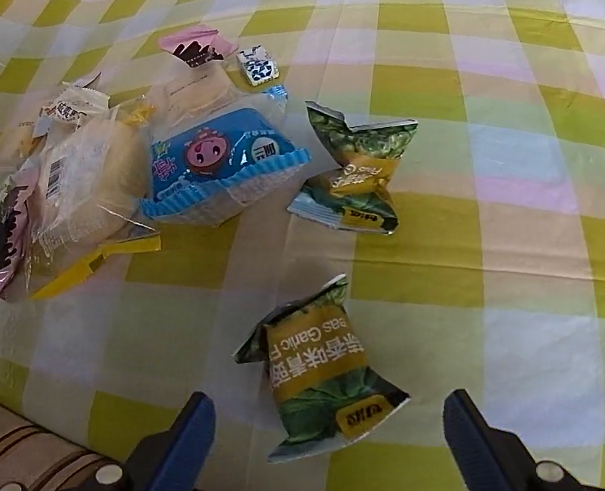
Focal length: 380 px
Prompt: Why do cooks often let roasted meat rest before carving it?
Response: Resting helps the meat hold on to its juices when it is cut.

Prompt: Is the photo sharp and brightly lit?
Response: Not really, it looks a little soft and the light is fairly dim.

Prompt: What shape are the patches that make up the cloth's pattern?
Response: Squares and rectangles

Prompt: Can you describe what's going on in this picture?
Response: Several wrapped snacks lie on a checked cloth, with a loose group of them at the upper left and two green and yellow packets set apart from it. The tips of a dark gripper reach in from the bottom edge, on either side of the nearer packet. A bit of brown striped material shows in the bottom left corner.

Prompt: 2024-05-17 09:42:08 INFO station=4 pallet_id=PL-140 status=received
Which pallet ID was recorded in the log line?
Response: The recorded pallet ID was PL-140.

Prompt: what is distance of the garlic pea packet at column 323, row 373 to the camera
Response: Roughly 12.2 cm.

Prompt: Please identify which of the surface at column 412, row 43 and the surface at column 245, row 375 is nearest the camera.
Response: The surface at column 245, row 375.

